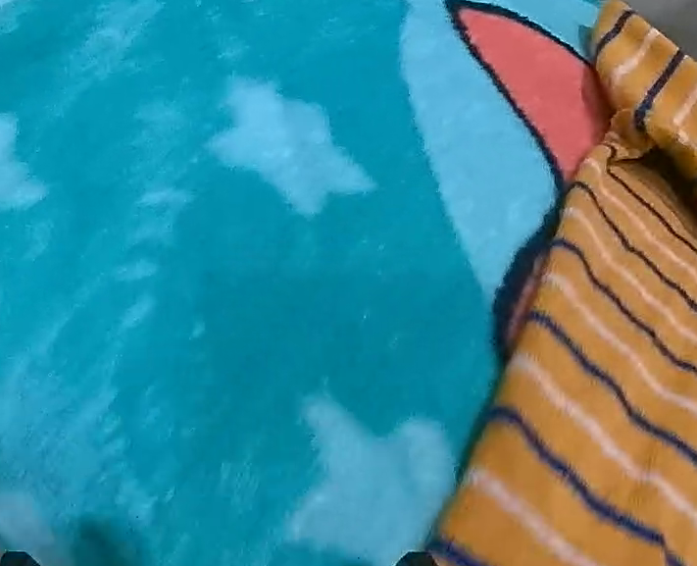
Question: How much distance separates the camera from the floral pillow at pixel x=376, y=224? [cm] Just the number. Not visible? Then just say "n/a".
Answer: n/a

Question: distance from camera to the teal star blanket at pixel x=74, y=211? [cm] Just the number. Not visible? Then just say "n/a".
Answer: 14.9

